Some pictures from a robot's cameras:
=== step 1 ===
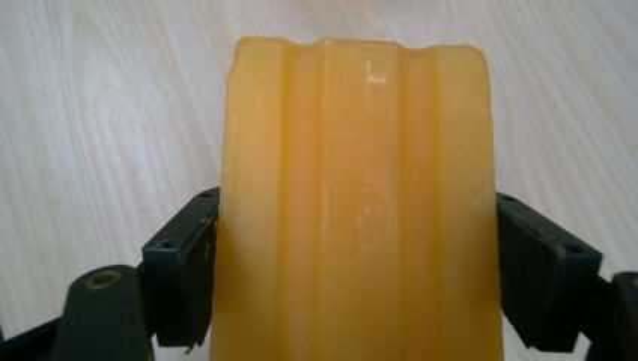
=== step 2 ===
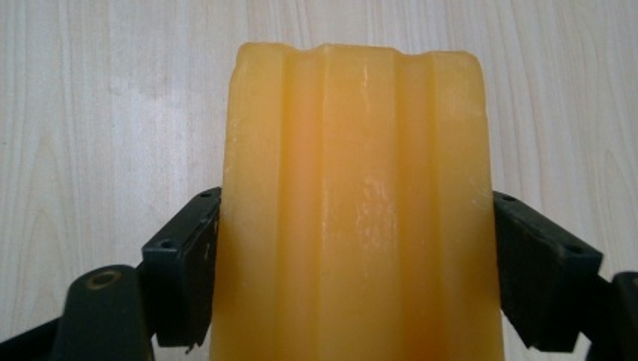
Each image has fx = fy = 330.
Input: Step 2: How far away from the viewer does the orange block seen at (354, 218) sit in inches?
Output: about 3.0 in
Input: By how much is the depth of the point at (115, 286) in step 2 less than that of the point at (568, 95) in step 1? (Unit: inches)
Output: 5.0 in
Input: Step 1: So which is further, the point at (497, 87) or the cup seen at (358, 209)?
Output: the point at (497, 87)
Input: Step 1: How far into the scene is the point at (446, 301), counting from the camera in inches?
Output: about 3.0 in
